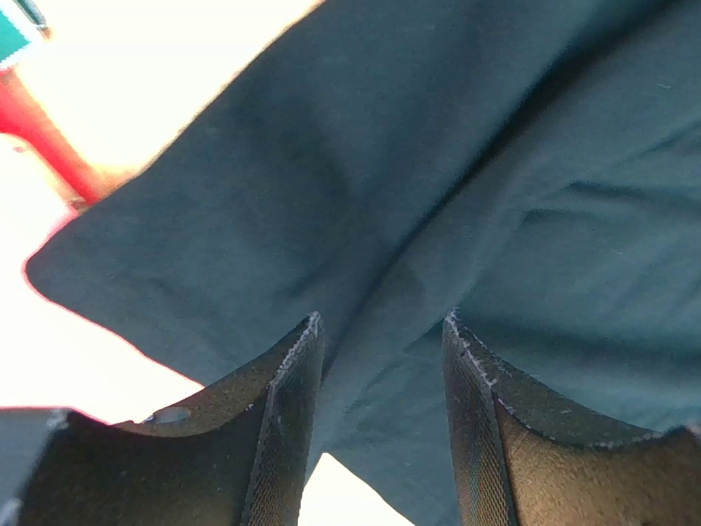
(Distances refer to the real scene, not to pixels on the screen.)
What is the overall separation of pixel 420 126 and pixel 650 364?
0.16 meters

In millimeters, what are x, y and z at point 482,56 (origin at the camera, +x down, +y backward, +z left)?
(-63, -142, -40)

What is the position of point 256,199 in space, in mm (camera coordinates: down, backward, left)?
(-23, -171, 33)

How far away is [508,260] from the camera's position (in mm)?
187

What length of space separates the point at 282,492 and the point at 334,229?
100 mm

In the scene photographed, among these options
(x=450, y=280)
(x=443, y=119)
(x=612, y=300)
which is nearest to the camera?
(x=443, y=119)

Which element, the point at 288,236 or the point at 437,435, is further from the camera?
the point at 437,435

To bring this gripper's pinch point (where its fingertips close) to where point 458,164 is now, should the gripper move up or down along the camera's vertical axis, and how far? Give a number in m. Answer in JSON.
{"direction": "up", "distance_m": 0.053}

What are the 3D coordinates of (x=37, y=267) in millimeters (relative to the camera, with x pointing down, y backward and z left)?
(1, -172, 109)

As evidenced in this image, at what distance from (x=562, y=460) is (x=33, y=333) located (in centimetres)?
21.8

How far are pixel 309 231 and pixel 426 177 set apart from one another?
0.05 metres

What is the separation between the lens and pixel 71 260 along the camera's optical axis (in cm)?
17.3

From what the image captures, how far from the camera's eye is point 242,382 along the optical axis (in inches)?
3.69

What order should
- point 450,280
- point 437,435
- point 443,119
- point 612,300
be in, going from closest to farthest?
point 443,119 < point 450,280 < point 612,300 < point 437,435

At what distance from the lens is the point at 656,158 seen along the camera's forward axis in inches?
6.56

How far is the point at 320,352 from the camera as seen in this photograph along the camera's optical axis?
15.3 cm

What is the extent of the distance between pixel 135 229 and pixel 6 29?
7.1 cm

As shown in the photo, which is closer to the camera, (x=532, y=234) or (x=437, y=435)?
(x=532, y=234)

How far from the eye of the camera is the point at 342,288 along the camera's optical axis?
185 mm

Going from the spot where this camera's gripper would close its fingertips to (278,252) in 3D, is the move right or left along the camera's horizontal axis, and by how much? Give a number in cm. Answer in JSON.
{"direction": "left", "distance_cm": 3.6}

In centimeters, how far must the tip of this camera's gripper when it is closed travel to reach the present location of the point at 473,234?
4.9

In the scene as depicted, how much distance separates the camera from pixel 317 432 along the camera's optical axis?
0.21m

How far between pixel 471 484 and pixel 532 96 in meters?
0.12

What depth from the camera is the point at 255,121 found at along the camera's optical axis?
0.523 ft

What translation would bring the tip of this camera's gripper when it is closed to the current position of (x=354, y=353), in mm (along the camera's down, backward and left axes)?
(16, -43, 8)

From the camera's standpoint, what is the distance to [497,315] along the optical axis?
0.639 feet
